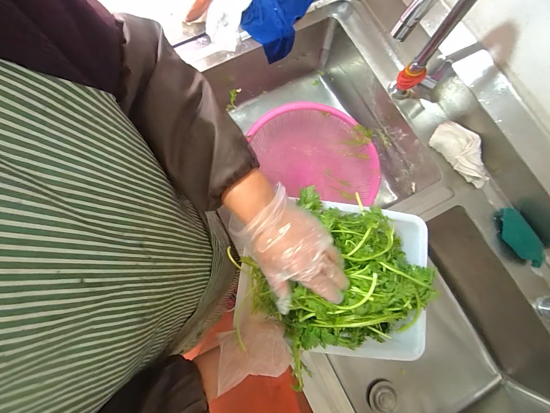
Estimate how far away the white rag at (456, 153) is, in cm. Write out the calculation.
Edges: (436, 128), (489, 179)
Physical size ≈ 15.7 cm
Size in the image = √((489 - 436)² + (179 - 128)²) = 74 px
Focal length ≈ 260 px
Distance = focal length × physical size / size in the image = 260 × 15.7 / 74 = 55.2 cm
